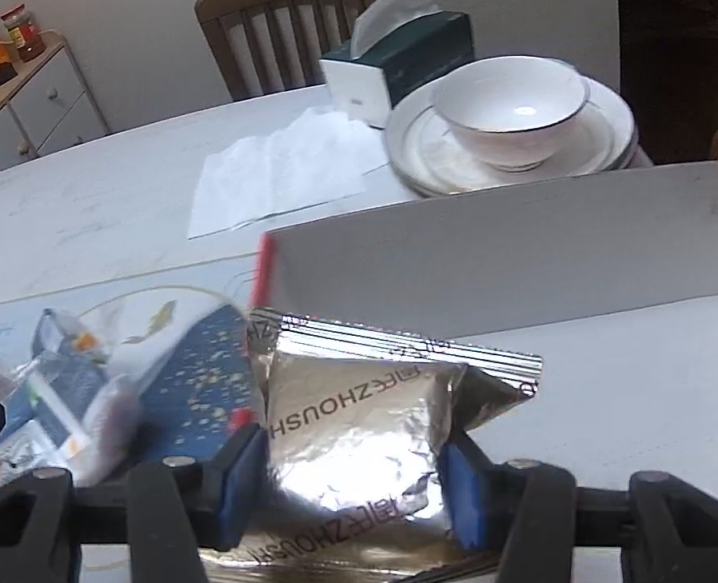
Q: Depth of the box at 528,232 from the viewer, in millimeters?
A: 310 millimeters
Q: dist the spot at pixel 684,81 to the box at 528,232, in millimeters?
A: 2072 millimeters
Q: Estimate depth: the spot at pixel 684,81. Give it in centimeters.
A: 188.0 centimeters
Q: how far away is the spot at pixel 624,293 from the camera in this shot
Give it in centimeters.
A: 33.8 centimeters
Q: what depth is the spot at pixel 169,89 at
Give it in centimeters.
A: 133.7 centimeters
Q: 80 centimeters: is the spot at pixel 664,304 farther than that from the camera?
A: No
